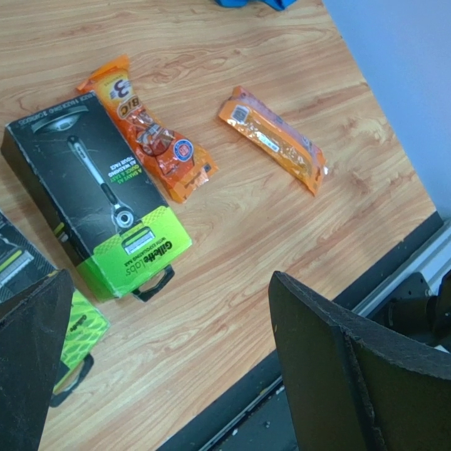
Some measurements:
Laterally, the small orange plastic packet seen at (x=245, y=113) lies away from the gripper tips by 0.094 meters right.
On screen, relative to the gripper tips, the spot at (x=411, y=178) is higher.
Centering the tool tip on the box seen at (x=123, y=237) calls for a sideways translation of 0.046 meters left.
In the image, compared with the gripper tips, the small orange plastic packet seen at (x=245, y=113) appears higher.
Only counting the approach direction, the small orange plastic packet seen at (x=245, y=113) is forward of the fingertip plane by 0.380 meters.
